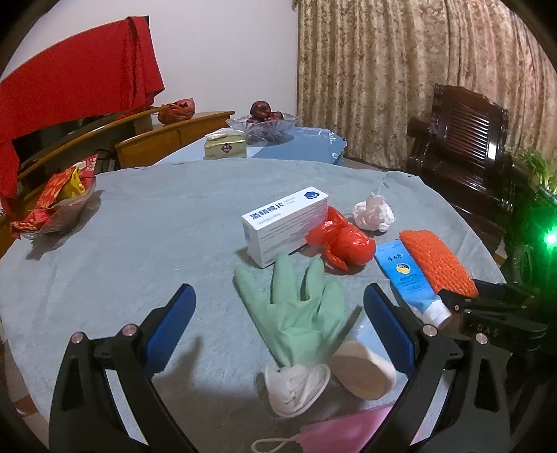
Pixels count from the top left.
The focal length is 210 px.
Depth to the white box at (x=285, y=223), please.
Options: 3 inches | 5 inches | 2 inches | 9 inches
9 inches
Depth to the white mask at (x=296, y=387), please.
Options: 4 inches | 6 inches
4 inches
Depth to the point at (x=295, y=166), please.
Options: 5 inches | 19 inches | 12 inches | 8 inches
19 inches
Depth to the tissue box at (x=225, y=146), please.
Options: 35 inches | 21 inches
21 inches
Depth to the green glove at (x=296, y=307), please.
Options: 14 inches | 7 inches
7 inches
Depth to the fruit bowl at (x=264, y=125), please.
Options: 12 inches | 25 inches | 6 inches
25 inches
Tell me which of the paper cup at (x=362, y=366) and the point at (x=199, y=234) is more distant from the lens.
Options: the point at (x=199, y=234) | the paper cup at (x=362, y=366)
the point at (x=199, y=234)
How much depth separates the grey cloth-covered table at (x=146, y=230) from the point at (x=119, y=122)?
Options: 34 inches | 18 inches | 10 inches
18 inches
